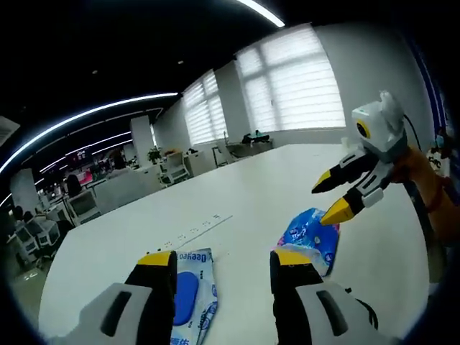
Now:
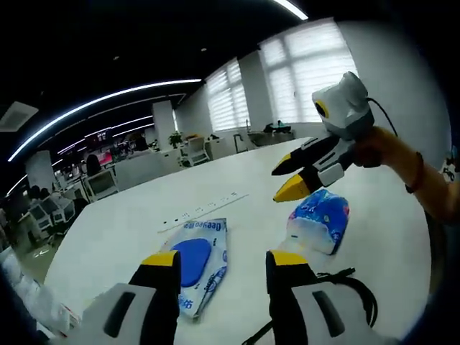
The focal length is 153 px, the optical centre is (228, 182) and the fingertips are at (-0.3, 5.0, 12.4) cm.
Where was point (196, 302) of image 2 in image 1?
[192, 341]
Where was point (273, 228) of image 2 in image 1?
[260, 255]
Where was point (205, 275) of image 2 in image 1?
[196, 312]
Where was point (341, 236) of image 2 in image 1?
[333, 257]
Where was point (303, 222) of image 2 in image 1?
[294, 247]
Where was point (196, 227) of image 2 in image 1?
[181, 259]
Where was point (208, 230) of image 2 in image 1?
[193, 262]
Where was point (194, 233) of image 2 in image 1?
[179, 266]
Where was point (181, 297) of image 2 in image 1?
[176, 335]
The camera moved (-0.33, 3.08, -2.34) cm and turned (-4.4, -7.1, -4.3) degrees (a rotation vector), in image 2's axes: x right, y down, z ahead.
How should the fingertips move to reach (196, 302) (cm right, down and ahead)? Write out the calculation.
Same point in image 1: (192, 341)
Lens distortion: too large to triangulate
Estimated depth ~ 15.2 cm
Right of the camera ~ -4.1 cm
Down from the camera ~ 15.9 cm
Offset = (right, down, depth) - fingertips = (-4.1, 15.9, 15.2) - (-0.3, 5.0, 12.4) = (-3.8, 10.9, 2.8) cm
Would the fingertips close on that exact spot? no
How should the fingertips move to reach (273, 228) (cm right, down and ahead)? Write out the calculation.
Same point in image 1: (260, 255)
Lens distortion: too large to triangulate
Estimated depth ~ 30.2 cm
Right of the camera ~ 9.6 cm
Down from the camera ~ 9.6 cm
Offset = (right, down, depth) - fingertips = (9.6, 9.6, 30.2) - (-0.3, 5.0, 12.4) = (9.9, 4.6, 17.8) cm
Would the fingertips close on that exact spot? no
